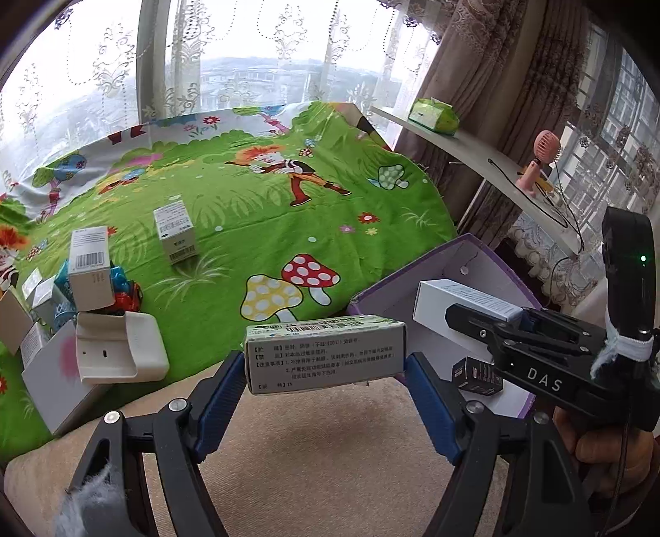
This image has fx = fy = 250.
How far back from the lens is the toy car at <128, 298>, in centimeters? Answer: Its depth is about 18.9 centimeters.
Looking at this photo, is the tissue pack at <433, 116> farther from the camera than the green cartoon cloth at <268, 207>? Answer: yes
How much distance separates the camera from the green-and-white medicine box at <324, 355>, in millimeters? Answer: The depth is 100 millimeters.
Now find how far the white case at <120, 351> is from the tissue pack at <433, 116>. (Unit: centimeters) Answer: It comes to 77.0 centimeters.
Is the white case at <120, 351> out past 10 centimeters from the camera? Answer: yes
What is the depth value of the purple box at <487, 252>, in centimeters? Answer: Estimated at 38.8 centimeters.
